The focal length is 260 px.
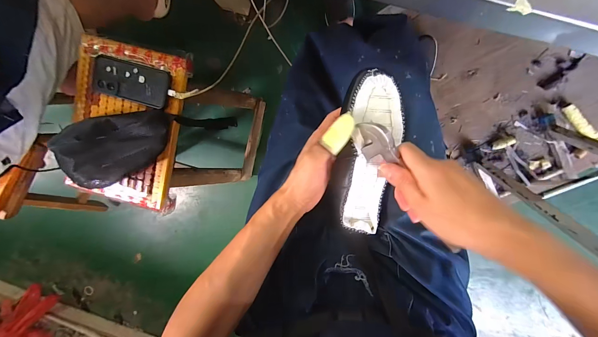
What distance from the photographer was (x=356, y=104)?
0.332 m

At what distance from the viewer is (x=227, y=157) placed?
3.314 feet

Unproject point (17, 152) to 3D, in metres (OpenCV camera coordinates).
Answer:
(-0.672, -0.039, 0.620)

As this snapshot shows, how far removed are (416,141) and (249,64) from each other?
82.2cm

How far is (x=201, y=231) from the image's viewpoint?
1133mm

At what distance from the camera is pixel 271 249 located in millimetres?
348

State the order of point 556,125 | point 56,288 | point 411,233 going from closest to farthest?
point 411,233 < point 556,125 < point 56,288

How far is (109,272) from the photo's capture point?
3.997ft

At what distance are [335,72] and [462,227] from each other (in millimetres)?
316

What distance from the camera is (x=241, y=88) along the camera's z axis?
101.3 cm

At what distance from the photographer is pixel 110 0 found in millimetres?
756

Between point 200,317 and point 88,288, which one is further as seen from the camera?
point 88,288

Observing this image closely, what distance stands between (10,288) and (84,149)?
1.387 meters

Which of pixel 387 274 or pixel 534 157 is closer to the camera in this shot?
pixel 387 274

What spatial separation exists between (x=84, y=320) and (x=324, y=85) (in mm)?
1498

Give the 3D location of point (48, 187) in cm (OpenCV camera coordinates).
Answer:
(-79.9, 6.0, 82.7)

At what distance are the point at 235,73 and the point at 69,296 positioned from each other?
4.218ft

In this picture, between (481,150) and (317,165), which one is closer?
(317,165)

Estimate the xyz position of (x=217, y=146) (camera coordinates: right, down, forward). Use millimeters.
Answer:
(-321, -87, 1021)

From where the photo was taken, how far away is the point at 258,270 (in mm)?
346

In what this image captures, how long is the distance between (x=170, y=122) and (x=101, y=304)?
46.33 inches

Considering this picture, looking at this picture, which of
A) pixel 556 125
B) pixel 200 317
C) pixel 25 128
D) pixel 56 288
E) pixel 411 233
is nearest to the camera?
pixel 200 317

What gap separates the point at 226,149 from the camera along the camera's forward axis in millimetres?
1028
